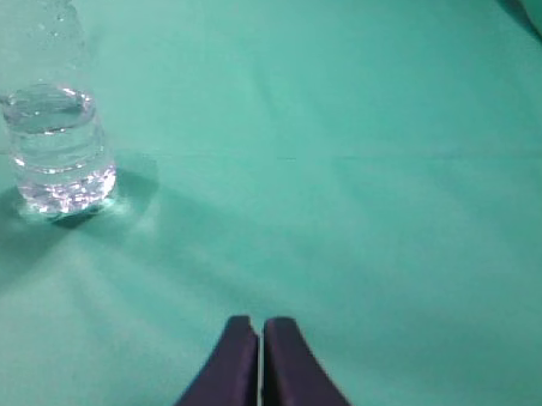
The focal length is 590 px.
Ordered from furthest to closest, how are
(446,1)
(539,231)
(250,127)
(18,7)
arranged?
(446,1)
(250,127)
(539,231)
(18,7)

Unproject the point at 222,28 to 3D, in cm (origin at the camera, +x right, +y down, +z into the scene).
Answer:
(-4.4, -16.0, 53.1)

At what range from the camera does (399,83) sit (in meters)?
0.434

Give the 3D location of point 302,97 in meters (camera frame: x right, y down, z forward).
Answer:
(0.023, -0.077, 0.429)

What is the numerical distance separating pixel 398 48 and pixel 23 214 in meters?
0.312

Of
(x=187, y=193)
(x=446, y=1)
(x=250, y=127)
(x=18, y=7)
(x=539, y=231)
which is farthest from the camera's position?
(x=446, y=1)

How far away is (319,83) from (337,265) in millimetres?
187

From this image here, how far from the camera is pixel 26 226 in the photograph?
33.9cm

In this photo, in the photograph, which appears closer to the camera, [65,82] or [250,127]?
[65,82]

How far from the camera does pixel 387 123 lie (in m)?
0.395

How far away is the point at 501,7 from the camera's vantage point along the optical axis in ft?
1.702

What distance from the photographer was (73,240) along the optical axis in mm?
328

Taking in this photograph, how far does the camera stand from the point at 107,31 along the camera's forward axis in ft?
1.772

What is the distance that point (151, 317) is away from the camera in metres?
0.283

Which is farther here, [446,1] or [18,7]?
[446,1]

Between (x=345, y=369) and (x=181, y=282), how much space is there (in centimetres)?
9.4

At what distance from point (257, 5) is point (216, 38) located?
77mm

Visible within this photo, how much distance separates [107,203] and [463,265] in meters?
0.203

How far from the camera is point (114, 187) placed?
1.183ft

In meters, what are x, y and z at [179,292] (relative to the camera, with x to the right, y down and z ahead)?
(-0.046, 0.045, 0.294)

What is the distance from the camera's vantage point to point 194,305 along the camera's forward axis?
28.7cm

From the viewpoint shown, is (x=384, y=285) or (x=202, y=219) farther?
(x=202, y=219)

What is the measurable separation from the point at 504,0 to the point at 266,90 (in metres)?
0.249
